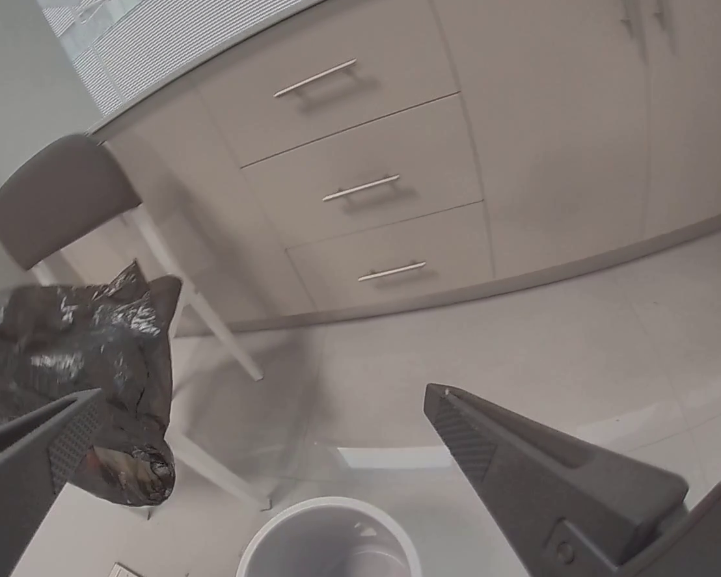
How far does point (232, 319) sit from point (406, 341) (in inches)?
20.02

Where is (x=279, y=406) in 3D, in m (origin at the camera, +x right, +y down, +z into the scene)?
(-0.199, 0.316, 0.867)

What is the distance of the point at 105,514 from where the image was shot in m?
0.675

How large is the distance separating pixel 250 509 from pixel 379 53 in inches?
36.84

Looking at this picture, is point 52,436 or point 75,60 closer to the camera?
point 52,436

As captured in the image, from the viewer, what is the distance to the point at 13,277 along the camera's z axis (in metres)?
0.666

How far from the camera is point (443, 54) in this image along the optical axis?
1.573 ft

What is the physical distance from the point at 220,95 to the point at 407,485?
837mm

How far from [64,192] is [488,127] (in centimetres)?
82.7

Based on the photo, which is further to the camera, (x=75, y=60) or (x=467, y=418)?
(x=75, y=60)

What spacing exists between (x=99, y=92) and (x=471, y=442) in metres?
1.586

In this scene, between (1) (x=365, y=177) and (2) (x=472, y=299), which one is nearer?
(1) (x=365, y=177)

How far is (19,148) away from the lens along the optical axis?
2.177ft

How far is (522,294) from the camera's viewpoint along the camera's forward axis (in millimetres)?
903

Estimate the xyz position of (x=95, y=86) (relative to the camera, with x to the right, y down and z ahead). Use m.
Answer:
(-1.037, -0.804, 0.914)

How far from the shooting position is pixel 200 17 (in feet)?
2.512

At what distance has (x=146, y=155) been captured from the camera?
60.5cm

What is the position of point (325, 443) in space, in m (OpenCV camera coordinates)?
(-0.065, 0.357, 0.762)

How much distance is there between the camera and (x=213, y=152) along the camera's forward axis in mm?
604

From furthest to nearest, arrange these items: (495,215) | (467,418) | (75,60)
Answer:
(75,60) > (495,215) > (467,418)

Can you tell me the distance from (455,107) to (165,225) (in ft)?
2.340

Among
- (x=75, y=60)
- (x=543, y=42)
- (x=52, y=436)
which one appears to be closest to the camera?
(x=52, y=436)

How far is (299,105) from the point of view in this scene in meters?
0.540
